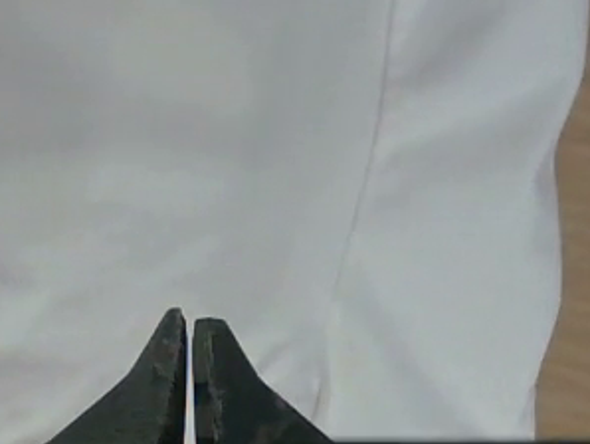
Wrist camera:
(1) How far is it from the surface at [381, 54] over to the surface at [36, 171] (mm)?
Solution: Looks like 99 millimetres.
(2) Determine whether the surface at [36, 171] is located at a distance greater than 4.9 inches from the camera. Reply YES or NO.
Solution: YES
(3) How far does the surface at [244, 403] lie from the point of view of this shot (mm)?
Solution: Close to 99 millimetres.
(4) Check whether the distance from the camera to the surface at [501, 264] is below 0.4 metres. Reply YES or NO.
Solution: YES
